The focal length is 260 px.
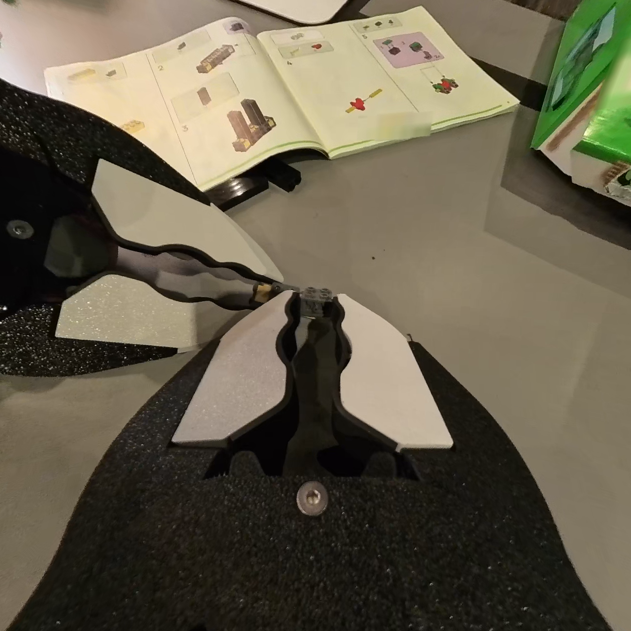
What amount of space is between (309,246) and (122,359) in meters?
0.128

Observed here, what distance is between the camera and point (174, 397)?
7.3 cm

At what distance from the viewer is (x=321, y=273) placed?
7.09 inches

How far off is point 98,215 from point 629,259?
1.109 feet

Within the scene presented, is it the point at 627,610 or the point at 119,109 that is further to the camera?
the point at 119,109

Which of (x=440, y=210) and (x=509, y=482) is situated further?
(x=440, y=210)

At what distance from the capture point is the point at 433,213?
20.6cm

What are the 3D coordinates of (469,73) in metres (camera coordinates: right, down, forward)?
(0.156, -0.246, 0.269)

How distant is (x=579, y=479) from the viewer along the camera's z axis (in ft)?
0.478

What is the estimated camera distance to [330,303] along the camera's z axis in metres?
0.142

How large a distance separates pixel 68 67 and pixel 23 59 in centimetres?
4.2

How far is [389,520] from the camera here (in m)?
0.047

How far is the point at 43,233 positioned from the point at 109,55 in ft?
0.911

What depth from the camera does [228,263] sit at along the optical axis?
129 millimetres

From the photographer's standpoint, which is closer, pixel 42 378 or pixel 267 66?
pixel 42 378

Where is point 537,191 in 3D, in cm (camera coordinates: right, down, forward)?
(18.6, -10.4, 22.2)

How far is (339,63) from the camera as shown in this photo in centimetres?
25.9

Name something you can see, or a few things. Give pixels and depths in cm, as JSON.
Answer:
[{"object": "grey counter", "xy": [444, 307], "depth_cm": 17.8}, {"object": "small light grey studded plate", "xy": [315, 296], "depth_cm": 14.3}, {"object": "bright green set box", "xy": [587, 85], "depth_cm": 19.1}, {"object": "open instruction booklet", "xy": [273, 88], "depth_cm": 21.9}]
